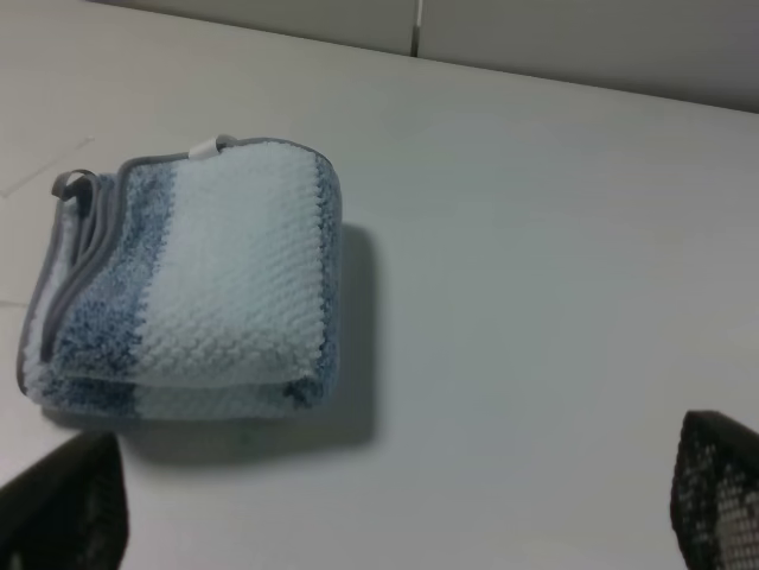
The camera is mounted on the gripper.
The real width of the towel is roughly 17.4 centimetres.
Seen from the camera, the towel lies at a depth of 38.5 centimetres.
